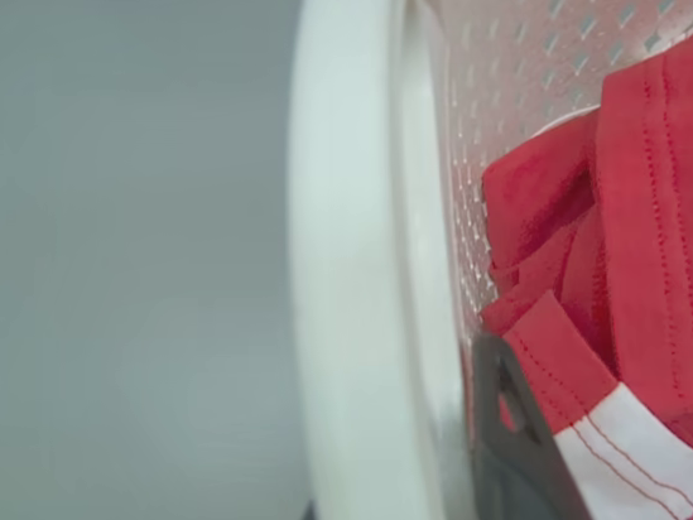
1. Estimate the extra distance from the camera to point (532, 282) compared with point (684, 374). Reply in plain English.
The camera's distance to point (532, 282) is greater than its distance to point (684, 374) by 32 mm.
2. Which sits closer to the camera, point (187, 391) or point (663, 279), in this frame? Reply in plain English.
Of point (187, 391) and point (663, 279), the one in front from the camera's view is point (663, 279).
3. What's the distance to point (75, 37) from the camera position? Reply in plain English.
From where the picture was taken, point (75, 37) is about 322 mm away.
4. Could you estimate how far point (112, 227) is from the camera? Reply in plain English.
The depth of point (112, 227) is 309 mm.
5. I need to know: is point (241, 47) over 200 mm from the camera?
yes
6. What's the spatial distance between point (241, 47) and point (112, 227)? Reply in plain English.
The estimated distance from point (112, 227) to point (241, 47) is 104 mm.
